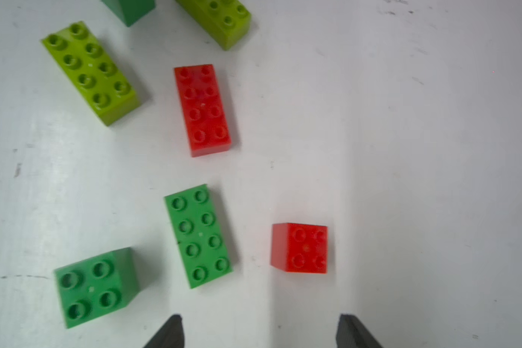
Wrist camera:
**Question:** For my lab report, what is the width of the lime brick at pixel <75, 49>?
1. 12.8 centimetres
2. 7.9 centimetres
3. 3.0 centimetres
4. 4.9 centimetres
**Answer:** 3

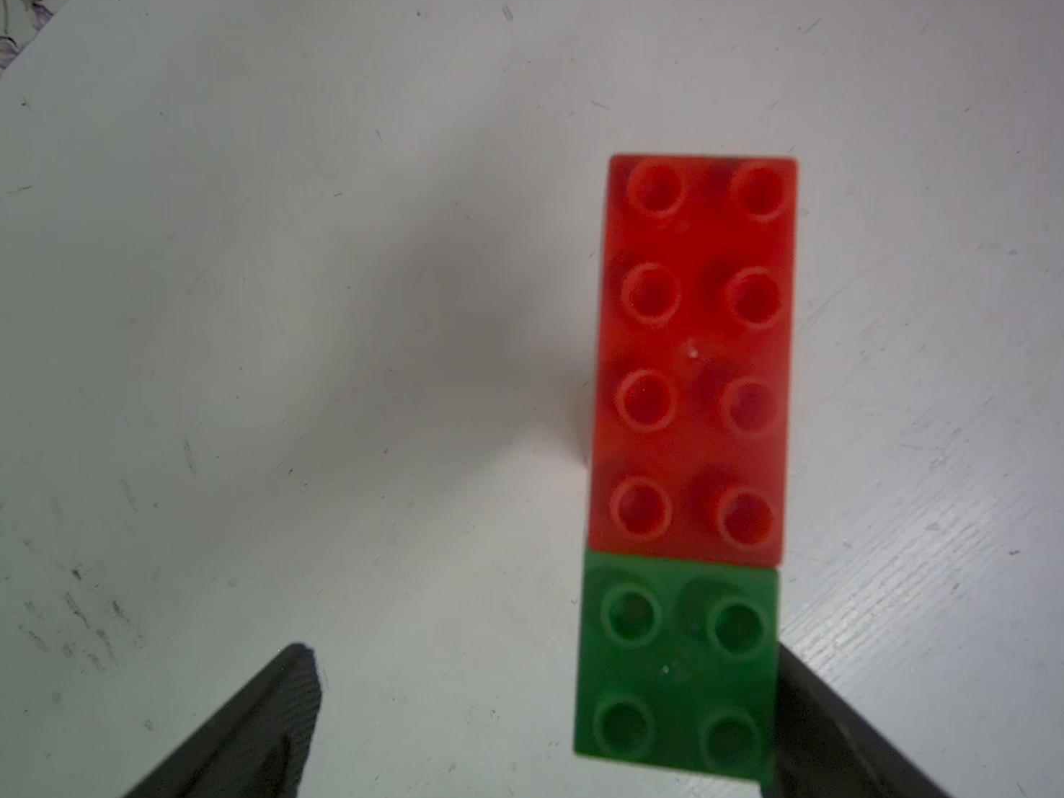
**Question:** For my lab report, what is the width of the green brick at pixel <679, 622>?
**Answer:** 2.9 centimetres.

